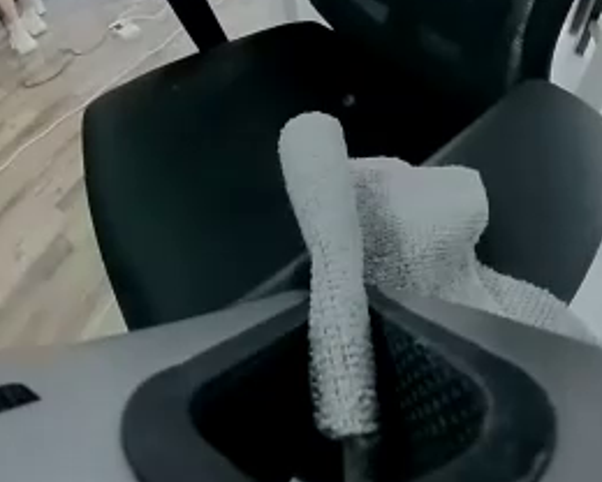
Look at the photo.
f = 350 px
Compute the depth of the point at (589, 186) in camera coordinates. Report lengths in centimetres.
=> Along the camera's viewing axis, the point at (589, 186) is 13.3 centimetres out.
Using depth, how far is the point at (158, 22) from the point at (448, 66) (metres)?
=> The real-world distance between the point at (158, 22) and the point at (448, 66) is approximately 1.693 metres.
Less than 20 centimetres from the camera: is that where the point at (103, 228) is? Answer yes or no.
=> No
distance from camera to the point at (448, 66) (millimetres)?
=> The range from the camera to the point at (448, 66) is 365 millimetres.
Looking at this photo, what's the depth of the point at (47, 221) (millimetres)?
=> The distance between the lens and the point at (47, 221) is 958 millimetres.
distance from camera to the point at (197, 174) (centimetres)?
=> The point at (197, 174) sits 40.1 centimetres from the camera.
